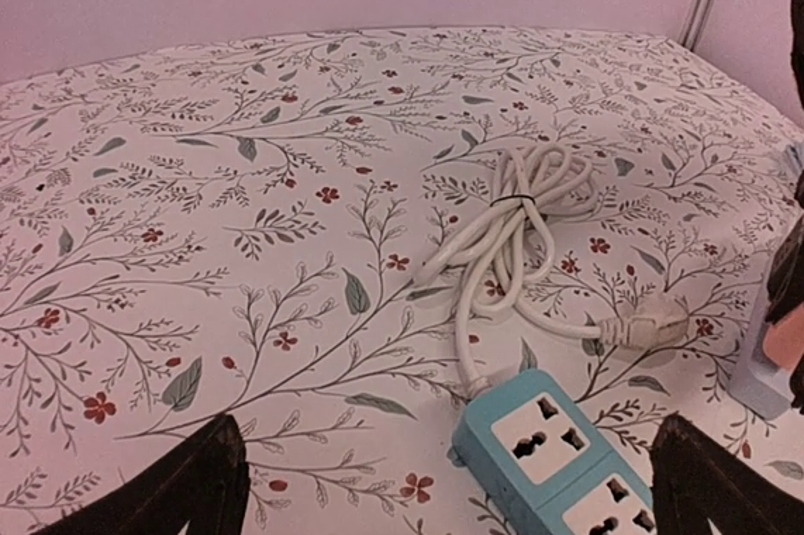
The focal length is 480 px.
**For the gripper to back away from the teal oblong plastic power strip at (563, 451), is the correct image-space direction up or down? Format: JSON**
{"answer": "up"}

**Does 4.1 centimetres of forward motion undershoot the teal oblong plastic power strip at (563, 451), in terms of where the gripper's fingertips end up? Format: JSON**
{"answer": true}

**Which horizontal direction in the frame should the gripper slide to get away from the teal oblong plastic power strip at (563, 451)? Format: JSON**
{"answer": "left"}

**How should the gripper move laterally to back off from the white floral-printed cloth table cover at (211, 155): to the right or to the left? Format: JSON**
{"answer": "right"}

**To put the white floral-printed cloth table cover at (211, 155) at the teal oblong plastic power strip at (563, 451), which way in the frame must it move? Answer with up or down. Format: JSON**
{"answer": "down"}

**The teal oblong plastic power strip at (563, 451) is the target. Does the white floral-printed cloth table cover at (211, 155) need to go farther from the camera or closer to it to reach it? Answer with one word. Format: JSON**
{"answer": "closer"}

